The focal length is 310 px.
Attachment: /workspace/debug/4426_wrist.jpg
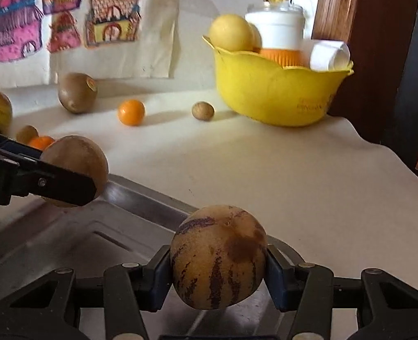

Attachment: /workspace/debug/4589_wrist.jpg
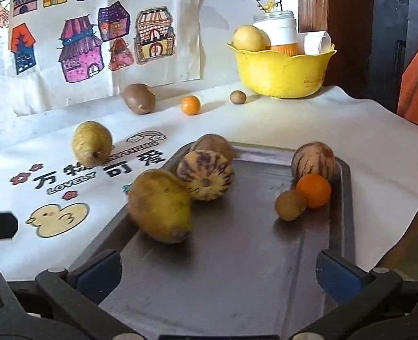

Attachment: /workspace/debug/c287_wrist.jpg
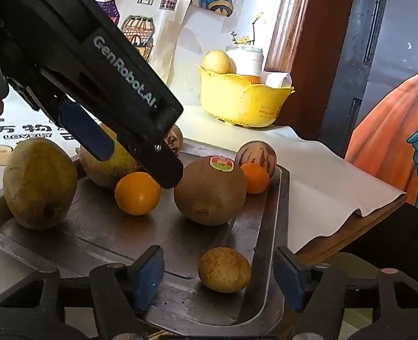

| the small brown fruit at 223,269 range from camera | 6.2 in |
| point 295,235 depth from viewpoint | 9.9 in |
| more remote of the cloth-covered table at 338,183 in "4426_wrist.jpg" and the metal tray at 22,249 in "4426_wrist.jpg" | The cloth-covered table |
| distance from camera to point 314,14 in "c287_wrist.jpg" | 25.9 in |
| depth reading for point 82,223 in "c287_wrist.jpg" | 8.1 in |
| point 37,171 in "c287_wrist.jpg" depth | 6.5 in |
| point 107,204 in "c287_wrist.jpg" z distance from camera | 9.3 in |
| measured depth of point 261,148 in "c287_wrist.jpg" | 13.4 in |
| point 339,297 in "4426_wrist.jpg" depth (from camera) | 3.3 in |
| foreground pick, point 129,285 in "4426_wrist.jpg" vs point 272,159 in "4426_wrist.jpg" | Point 129,285 in "4426_wrist.jpg" |
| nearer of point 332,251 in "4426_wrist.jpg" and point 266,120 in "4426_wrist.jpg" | Point 332,251 in "4426_wrist.jpg" |
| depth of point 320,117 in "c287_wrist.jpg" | 33.4 in |
